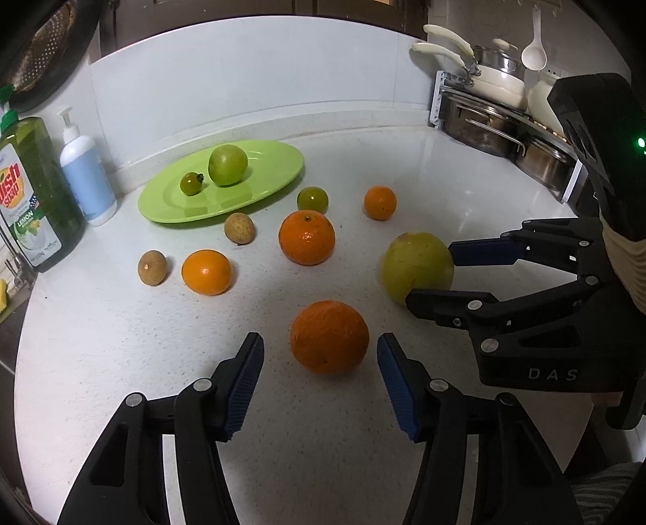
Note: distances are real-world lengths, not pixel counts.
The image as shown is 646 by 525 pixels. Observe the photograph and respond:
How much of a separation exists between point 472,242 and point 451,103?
521 mm

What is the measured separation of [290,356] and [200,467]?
10.1 centimetres

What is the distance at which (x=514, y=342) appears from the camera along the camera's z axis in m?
0.064

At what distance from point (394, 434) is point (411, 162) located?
1.191 ft

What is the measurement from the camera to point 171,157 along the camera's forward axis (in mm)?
319

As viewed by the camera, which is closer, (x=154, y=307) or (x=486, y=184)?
(x=154, y=307)

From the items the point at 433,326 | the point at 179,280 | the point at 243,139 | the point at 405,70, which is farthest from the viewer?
the point at 405,70

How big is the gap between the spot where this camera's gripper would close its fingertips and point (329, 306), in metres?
0.021

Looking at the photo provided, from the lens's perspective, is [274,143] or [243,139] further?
[243,139]

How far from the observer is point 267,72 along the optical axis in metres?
0.307

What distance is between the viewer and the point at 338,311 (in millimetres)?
119

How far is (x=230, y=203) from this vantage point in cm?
22.8

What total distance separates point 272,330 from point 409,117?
59.8 centimetres

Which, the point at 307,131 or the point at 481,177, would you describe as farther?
the point at 307,131

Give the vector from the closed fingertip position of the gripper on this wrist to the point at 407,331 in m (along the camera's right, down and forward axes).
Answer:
(0.057, 0.003, 0.021)

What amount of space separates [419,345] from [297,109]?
43.5 centimetres

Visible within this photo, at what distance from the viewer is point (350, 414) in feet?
0.384

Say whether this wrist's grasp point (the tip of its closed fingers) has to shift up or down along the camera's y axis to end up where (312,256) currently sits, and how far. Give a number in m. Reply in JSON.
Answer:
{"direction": "up", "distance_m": 0.047}

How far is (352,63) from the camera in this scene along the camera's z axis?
35.5 cm

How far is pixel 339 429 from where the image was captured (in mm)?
111

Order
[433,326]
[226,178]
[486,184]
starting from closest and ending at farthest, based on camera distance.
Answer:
[433,326] < [226,178] < [486,184]

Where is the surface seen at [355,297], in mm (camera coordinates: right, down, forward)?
(25, 16, 170)

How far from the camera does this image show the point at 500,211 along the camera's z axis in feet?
0.848

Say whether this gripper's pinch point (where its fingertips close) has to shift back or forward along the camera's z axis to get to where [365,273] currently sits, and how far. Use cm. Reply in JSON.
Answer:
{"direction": "forward", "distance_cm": 5.4}

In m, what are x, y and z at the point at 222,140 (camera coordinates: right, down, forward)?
(-0.162, -0.222, 0.347)

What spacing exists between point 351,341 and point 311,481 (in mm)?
78

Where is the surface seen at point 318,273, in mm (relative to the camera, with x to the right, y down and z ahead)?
(-1, 0, 185)
